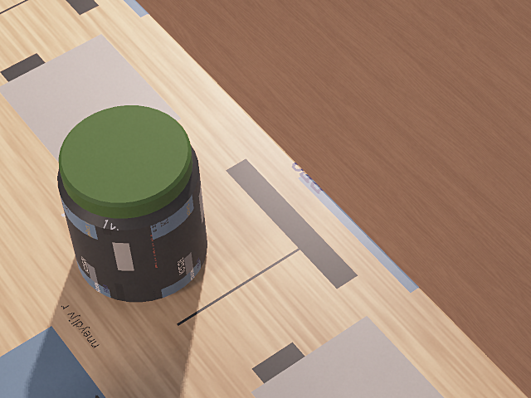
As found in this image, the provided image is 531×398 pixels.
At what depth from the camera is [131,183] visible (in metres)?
0.785

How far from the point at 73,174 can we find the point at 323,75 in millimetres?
1449

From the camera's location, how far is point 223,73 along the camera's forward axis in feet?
7.283

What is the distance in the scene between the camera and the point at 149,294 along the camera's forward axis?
2.777ft

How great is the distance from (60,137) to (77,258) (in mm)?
131

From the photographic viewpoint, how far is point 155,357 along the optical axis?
833mm

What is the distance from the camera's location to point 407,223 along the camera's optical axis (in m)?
2.013

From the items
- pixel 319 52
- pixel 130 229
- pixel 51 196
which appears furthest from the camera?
pixel 319 52

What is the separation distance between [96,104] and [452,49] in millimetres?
1360

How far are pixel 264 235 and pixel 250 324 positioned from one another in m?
0.073

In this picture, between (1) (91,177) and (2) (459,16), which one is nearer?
(1) (91,177)

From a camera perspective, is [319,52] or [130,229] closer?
[130,229]

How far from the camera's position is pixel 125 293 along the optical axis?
0.844 metres

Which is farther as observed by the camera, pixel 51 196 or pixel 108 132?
pixel 51 196

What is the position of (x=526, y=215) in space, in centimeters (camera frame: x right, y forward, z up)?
(40.5, 201.6, -2.5)

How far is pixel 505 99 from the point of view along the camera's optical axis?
2.163m

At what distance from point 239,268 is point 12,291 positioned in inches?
5.99

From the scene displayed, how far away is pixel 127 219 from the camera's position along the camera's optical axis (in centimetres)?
78.8

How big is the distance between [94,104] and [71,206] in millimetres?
186

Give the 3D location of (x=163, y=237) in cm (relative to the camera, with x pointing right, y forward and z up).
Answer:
(-6.4, 80.5, -2.4)

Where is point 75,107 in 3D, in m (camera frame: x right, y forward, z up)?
(-0.141, 0.967, 0.068)

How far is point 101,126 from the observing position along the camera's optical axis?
0.814 metres

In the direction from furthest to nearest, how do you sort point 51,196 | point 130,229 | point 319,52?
point 319,52, point 51,196, point 130,229
